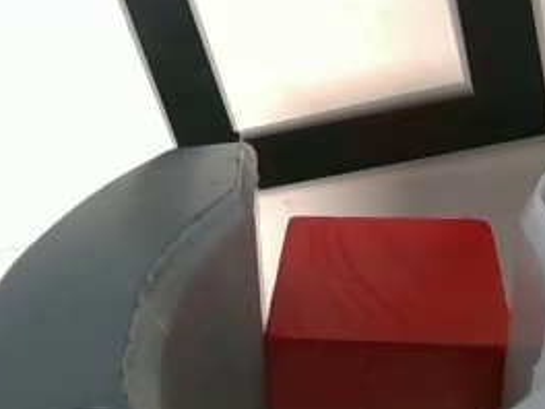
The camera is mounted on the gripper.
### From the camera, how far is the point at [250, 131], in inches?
8.5

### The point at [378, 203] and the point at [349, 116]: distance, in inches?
1.0

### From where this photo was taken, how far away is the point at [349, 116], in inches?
8.2

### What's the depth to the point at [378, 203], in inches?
8.6

